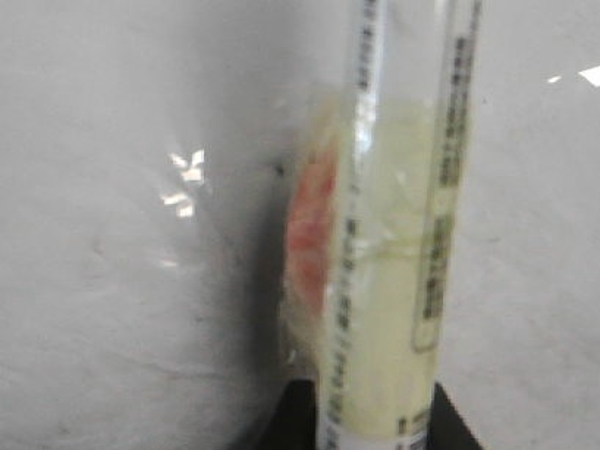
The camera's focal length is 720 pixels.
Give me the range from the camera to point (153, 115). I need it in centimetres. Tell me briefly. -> Maybe 11.4 cm.
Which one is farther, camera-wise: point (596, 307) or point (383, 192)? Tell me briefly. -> Point (596, 307), I'd say.
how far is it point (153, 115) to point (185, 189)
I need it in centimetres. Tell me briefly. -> About 1.2 cm apart.
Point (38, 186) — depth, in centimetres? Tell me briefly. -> About 11.1 cm from the camera.
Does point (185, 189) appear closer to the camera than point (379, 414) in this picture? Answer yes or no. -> No.
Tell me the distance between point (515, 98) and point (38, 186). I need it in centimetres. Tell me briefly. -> 8.9 cm or so.
